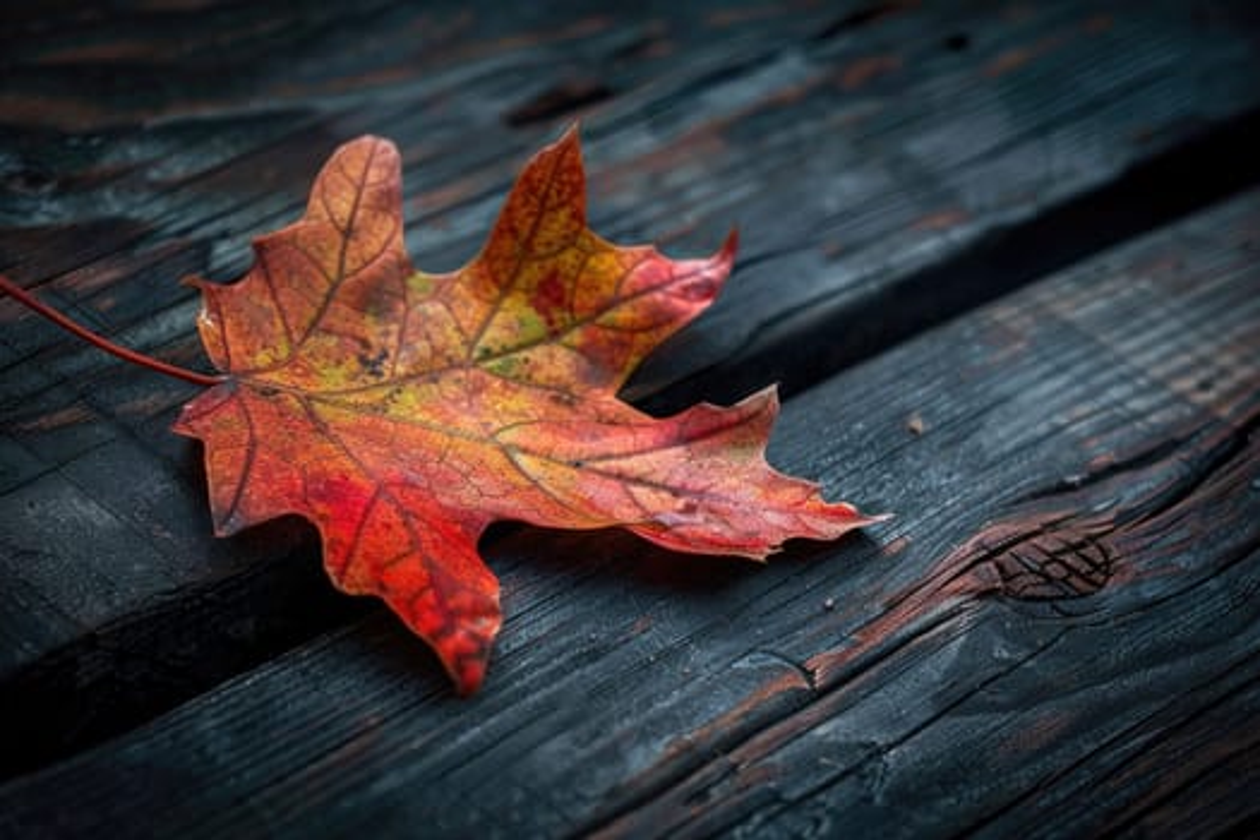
Before I do anything, I need to know how wide the maple leaf seen at 474,399 is. Use centimeters. Just the number. 10.9
How far does the maple leaf seen at 474,399 lie from the point of view of this shot (centimeters)? Just the number. 30.9
